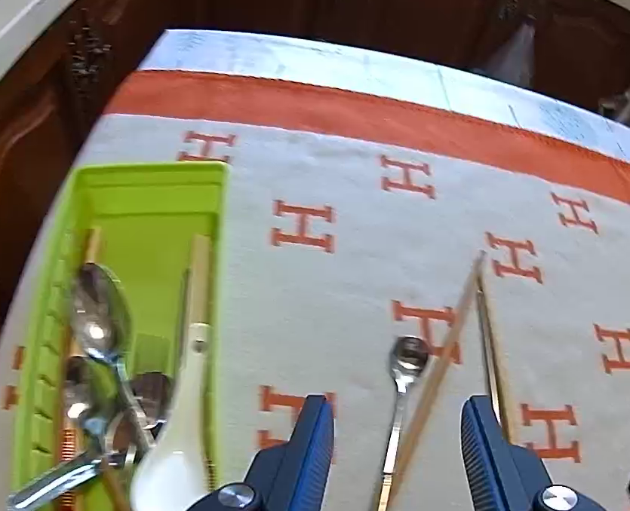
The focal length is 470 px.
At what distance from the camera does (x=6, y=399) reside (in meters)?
0.247

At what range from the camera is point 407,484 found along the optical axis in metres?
0.249

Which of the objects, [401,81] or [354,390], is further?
[401,81]

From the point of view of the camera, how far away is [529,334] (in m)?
0.319

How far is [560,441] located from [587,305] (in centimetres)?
12.9

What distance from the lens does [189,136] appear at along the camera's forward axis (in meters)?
0.395

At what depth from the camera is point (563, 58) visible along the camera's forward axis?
903 mm

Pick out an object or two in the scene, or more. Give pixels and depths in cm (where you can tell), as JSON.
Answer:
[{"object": "pale counter", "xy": [16, 32]}, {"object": "green tray", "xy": [145, 179], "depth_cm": 31.7}, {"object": "wooden chopstick", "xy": [447, 356], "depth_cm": 30.1}, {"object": "small metal spoon", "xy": [405, 379], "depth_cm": 28.7}, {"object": "white ceramic spoon", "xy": [175, 447], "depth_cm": 22.8}]

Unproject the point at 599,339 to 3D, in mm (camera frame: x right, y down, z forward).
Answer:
(231, 67, 323)

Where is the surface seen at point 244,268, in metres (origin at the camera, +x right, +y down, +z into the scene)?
(-0.050, 0.009, 0.325)

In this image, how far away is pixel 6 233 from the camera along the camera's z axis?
16.95 inches

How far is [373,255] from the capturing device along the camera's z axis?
0.344 meters

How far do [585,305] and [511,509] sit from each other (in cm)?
33.2

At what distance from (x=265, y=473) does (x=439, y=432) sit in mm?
212

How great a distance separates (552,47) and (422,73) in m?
0.613

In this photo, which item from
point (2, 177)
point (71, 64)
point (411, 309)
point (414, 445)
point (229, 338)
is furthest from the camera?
point (71, 64)

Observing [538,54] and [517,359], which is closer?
[517,359]

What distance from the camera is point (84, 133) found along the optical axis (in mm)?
594
